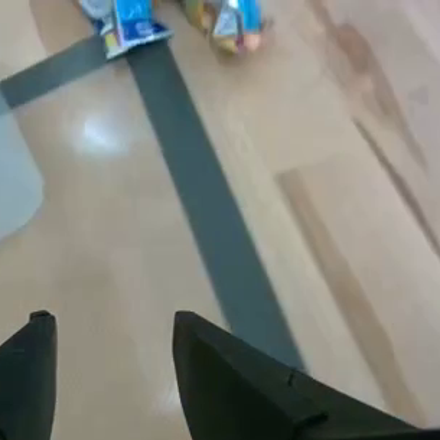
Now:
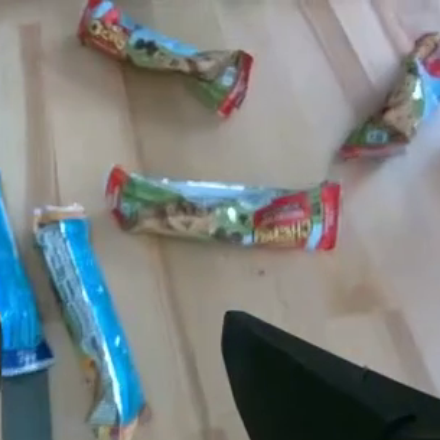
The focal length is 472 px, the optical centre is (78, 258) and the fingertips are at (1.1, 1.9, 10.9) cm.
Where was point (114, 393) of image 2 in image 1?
[230, 1]
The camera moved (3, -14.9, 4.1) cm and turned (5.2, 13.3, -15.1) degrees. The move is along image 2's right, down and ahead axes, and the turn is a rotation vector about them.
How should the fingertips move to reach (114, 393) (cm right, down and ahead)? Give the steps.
Match in image 1: (230, 1)
Lens distortion: small
Corrected for the turn = (230, 1) rotated by (-5.2, -13.3, 15.1) degrees = (163, 96)
Disparity in y = 96 − 393 = -297 px
Pixels from centre = 96 − 258 = -162 px
Depth = (focal length × move down − pixels from centre × move ahead) ÷ disparity = (472 × (-14.9) − (-162) × 4.1) ÷ (-297) = (-7032.8 − (-664.2)) ÷ (-297) = -6368.6 ÷ (-297) = 21.4 cm
Right of the camera = (x − centre x) × depth ÷ focal length = (114 − 78) × 21.4 ÷ 472 = 1.6 cm
Down from the camera = (y − centre y) × depth ÷ focal length = (393 − 258) × 21.4 ÷ 472 = 6.1 cm
Offset = (right, down, depth) − fingertips = (1.6, 6.1, 21.4) − (1.1, 1.9, 10.9) = (0.5, 4.2, 10.5) cm
Between the fingers? no
